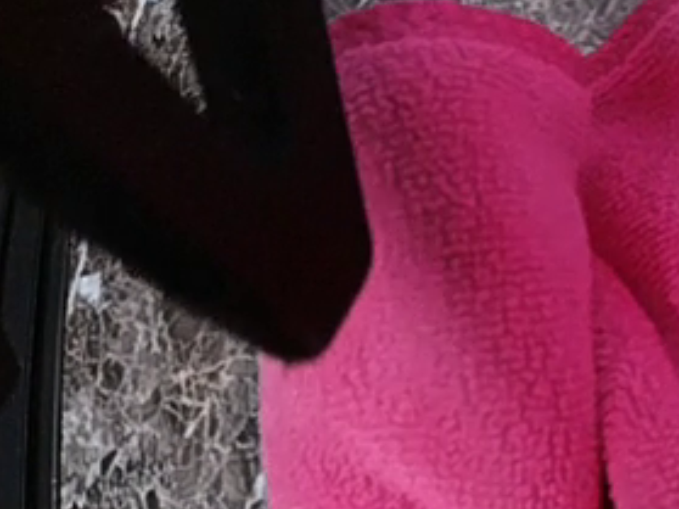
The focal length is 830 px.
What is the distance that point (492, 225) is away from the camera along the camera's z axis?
0.293 ft

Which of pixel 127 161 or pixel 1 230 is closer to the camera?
pixel 127 161

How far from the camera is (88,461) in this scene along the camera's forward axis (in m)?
0.19

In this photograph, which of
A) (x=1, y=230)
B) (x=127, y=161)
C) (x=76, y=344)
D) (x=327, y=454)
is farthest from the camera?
(x=1, y=230)

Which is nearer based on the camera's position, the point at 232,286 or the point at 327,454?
the point at 232,286

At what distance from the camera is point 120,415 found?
0.19m

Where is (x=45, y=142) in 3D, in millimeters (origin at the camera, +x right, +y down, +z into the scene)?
(-17, -7, 47)

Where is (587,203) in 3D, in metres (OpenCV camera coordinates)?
(0.032, -0.007, 0.104)

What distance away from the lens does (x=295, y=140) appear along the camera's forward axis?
68mm

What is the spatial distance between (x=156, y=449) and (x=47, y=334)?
7.0 centimetres

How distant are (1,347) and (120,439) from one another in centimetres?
7.7

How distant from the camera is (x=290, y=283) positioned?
0.215ft

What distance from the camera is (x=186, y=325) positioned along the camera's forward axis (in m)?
0.18

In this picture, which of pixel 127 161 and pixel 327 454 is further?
pixel 327 454

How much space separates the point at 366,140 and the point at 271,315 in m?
0.04

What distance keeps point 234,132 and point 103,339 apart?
149 millimetres

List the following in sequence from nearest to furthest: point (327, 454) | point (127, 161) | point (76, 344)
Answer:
point (127, 161), point (327, 454), point (76, 344)

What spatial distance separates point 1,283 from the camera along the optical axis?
10.32 inches

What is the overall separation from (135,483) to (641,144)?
12.9 centimetres

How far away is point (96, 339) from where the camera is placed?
0.21m

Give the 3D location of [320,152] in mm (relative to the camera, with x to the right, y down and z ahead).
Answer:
(-2, -9, 70)

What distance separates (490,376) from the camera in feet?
0.28
